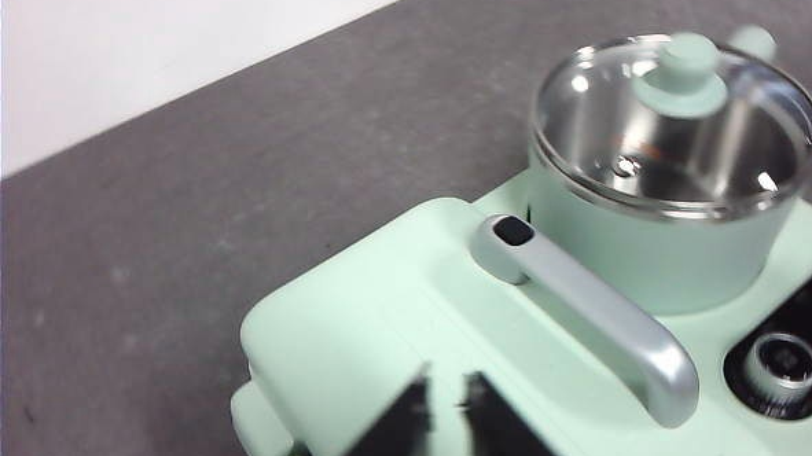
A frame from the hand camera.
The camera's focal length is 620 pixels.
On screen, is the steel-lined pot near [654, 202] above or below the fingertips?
In the image, the steel-lined pot near [654, 202] is above the fingertips.
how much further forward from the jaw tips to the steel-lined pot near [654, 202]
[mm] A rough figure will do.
Around 193 mm to go.
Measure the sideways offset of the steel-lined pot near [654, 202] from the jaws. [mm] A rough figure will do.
Close to 101 mm right.
